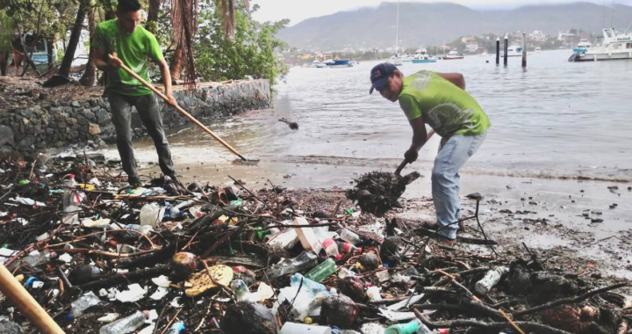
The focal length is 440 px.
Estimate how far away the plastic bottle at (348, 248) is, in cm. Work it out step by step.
Edges: (338, 248), (361, 248)
Real size ≈ 17.0 cm
Size in the image = 361 − 338 = 23 px
Depth = focal length × real size / size in the image = 440 × 17.0 / 23 = 325.2 cm
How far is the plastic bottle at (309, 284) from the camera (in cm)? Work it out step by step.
Edges: (291, 275), (327, 292)
Real size ≈ 22.7 cm
Size in the image = √((327 − 291)² + (292 − 275)²) = 40 px
Depth = focal length × real size / size in the image = 440 × 22.7 / 40 = 249.7 cm
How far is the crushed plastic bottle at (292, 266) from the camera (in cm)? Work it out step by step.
Edges: (267, 275), (317, 254)
Real size ≈ 34.2 cm
Size in the image = √((317 − 267)² + (275 − 254)²) = 54 px
Depth = focal length × real size / size in the image = 440 × 34.2 / 54 = 278.7 cm
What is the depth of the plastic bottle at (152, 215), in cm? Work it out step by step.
Edges: (154, 202), (154, 228)
Real size ≈ 21.1 cm
Size in the image = 228 − 202 = 26 px
Depth = focal length × real size / size in the image = 440 × 21.1 / 26 = 357.1 cm
